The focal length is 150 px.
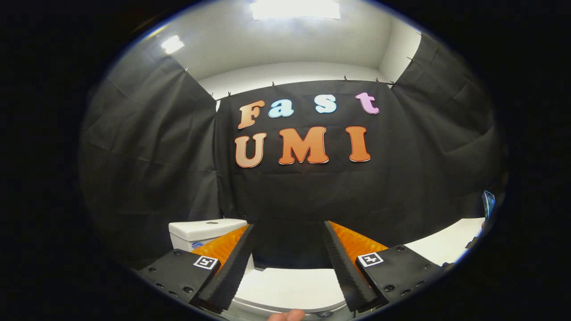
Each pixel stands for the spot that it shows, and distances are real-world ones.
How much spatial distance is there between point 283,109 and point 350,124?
2.034ft

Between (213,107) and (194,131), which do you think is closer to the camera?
(194,131)

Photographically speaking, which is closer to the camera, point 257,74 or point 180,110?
point 180,110

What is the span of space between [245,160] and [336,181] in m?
0.795

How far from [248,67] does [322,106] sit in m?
1.902

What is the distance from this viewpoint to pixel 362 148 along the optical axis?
1.034 metres

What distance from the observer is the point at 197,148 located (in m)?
1.107

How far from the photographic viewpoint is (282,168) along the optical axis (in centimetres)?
116.5

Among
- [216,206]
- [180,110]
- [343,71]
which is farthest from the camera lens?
[343,71]

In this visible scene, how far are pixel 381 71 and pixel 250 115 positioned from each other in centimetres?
256.4

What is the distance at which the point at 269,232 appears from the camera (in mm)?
1118

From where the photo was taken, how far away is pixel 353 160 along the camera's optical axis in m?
1.038

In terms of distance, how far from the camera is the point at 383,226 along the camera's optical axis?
884 millimetres

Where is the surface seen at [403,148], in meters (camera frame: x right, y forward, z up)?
(0.933, 0.932, 0.170)

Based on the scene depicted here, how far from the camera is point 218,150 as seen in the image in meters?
1.294

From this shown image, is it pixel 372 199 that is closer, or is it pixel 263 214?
pixel 372 199

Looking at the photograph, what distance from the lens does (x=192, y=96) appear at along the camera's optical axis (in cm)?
100.0

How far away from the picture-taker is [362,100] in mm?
1107

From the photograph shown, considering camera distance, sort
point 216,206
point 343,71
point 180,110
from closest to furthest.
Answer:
point 180,110
point 216,206
point 343,71

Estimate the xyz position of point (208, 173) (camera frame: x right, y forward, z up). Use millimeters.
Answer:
(-756, 1204, -75)

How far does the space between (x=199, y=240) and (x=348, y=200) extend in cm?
97.5

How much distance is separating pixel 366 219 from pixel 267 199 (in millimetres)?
808

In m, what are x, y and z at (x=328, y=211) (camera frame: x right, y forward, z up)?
(0.288, 1.028, -0.393)
